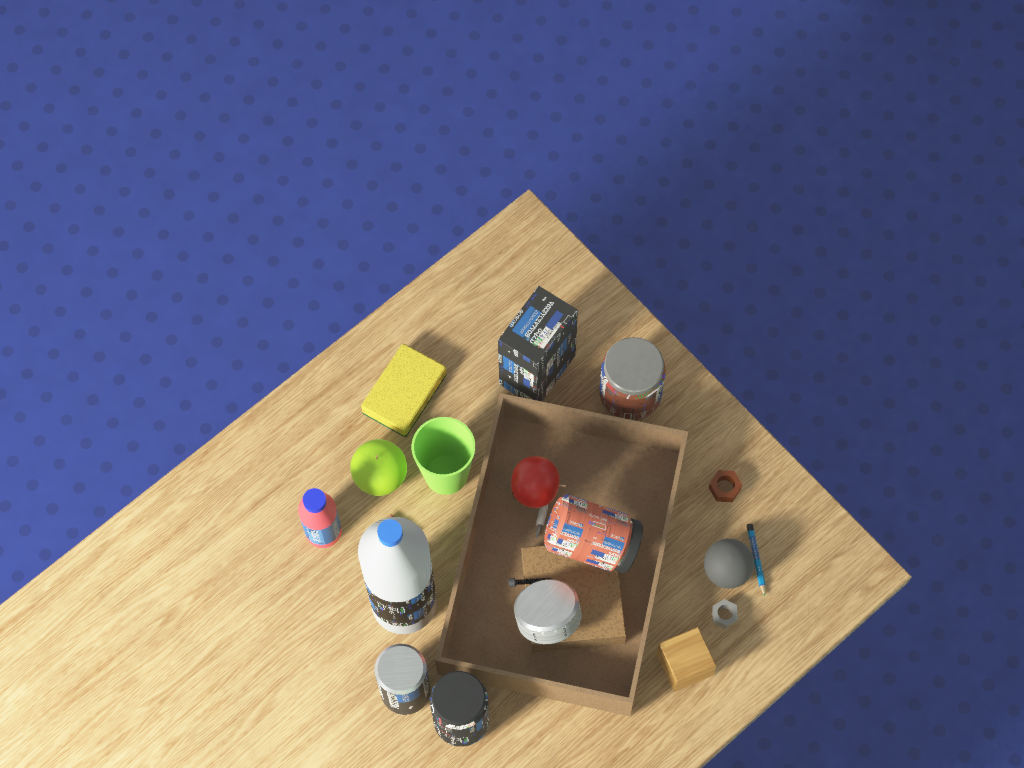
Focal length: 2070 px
Where along the depth axis is the ball at (729, 563), counting from the camera? Roughly is fine.
2.7 m.
What's the depth of the jar at (593, 534) in this frame? Roughly is fine.
2.7 m.
quick q: the bottle at (319, 518) under 2 m from the cam? Yes or no?
No.
what depth is the spot at pixel (471, 738) at
Roughly is fine.
2.7 m.
How far is it from the jar at (593, 534) over to the ball at (729, 563)? Roughly is fine.
0.2 m.
Depth to the spot at pixel (552, 409), please. Roughly is fine.
2.8 m.
What distance is the spot at pixel (541, 636) from the camera at? Roughly is fine.
2.7 m.
What's the camera's distance to the spot at pixel (545, 616)? Roughly is fine.
2.7 m.
